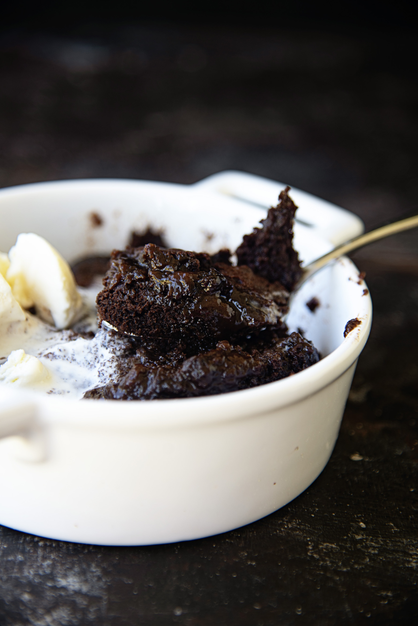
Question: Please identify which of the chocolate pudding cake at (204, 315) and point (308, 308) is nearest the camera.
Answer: The chocolate pudding cake at (204, 315).

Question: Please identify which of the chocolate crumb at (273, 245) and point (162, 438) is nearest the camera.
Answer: Point (162, 438).

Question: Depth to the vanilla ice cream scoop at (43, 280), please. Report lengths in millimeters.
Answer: 257 millimeters.

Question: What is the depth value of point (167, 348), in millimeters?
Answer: 231 millimeters.

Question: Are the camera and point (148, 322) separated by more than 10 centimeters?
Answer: Yes.

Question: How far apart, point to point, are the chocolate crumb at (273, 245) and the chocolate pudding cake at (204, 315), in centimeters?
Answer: 4.9 centimeters.

